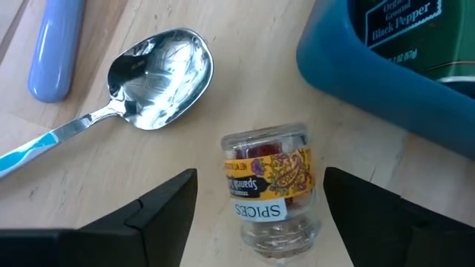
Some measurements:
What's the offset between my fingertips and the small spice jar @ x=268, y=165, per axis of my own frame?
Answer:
0.1 in to the right / 0.4 in up / 0.3 in back.
